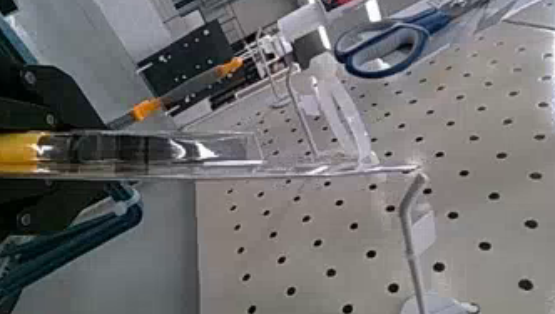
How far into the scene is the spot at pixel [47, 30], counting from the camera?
about 264.2cm
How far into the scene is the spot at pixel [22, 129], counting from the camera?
about 9.1cm
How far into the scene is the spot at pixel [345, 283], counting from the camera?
about 22.9cm
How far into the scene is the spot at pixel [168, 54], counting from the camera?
about 395.2cm
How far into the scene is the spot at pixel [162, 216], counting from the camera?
about 43.2cm
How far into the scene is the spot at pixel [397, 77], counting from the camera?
about 41.5cm
